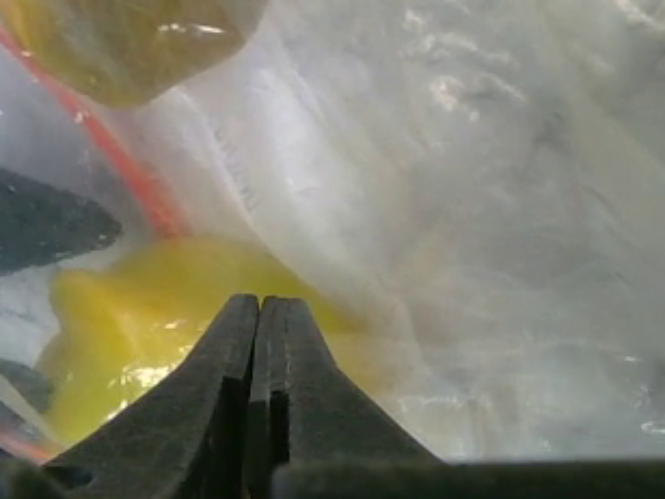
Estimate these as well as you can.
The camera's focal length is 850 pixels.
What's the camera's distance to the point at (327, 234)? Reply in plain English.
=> The depth is 7.4 in.
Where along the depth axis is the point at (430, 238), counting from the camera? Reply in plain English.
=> The camera is 6.5 in from the point at (430, 238).
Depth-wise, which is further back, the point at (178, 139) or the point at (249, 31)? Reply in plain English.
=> Farther: the point at (178, 139)
